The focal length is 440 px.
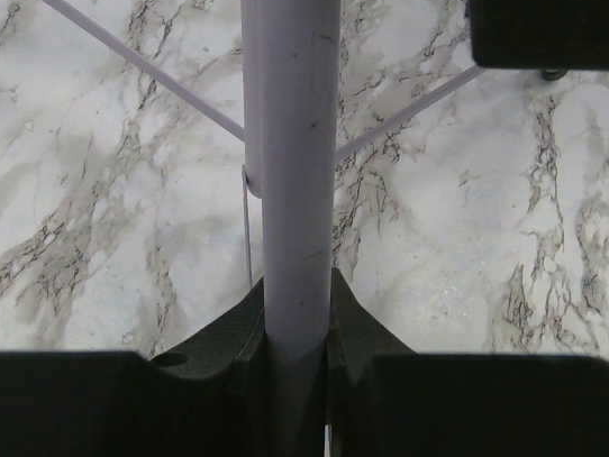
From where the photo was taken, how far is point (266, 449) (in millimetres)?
92

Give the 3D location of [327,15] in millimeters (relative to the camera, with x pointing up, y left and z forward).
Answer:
(33, -4, 67)

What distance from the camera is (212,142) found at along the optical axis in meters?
0.280

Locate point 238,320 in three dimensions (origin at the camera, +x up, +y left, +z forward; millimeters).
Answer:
(-20, 14, 96)

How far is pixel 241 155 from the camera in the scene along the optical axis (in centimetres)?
27.9

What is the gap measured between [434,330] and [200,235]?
14.9 centimetres

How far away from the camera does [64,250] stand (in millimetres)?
248

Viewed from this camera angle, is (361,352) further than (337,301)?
No

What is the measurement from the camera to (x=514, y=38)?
0.051 m

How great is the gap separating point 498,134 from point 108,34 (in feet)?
0.907

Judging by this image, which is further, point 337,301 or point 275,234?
point 337,301

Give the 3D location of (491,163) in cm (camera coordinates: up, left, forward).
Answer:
(4.5, -13.1, 30.0)

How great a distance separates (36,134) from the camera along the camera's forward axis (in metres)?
0.267

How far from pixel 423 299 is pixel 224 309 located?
0.117 meters

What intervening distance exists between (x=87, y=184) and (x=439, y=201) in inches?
8.56

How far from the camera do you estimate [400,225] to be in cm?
27.7

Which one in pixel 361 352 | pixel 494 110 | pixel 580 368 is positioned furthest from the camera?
pixel 494 110

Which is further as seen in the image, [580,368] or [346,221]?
[346,221]

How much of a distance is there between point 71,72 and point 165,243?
131mm

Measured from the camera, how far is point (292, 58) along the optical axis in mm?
68

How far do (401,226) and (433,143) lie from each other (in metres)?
0.068

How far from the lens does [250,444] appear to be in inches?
2.84

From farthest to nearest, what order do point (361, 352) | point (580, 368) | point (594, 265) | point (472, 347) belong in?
point (594, 265) > point (472, 347) > point (361, 352) > point (580, 368)
